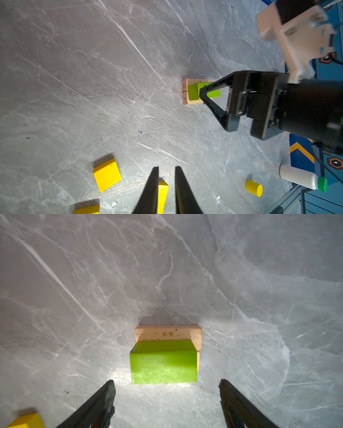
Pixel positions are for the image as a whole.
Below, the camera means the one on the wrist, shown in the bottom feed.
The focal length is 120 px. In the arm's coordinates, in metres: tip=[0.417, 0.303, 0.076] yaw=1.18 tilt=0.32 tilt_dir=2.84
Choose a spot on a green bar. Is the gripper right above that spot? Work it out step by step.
Green bar: pixel (163, 362)
Spot straight below the gripper: (166, 375)
Error right in the picture ≈ -0.003 m
Error up in the picture ≈ 0.012 m
Picture right, in the arm's axes = (cos(yaw), sin(yaw)) = (cos(1.18), sin(1.18)) = (0.381, 0.925)
Picture up, in the arm's axes = (-sin(yaw), cos(yaw)) = (-0.925, 0.381)
Move = error right × picture right + error up × picture up = -0.003 × (0.381, 0.925) + 0.012 × (-0.925, 0.381) = (-0.012, 0.002) m
Target = tip + move = (0.417, 0.303) + (-0.012, 0.002) = (0.405, 0.305) m
Distance to move = √((-0.012)² + 0.002²) = 0.012 m
Lined up (within 0.02 m)? 0.012 < 0.02, so yes
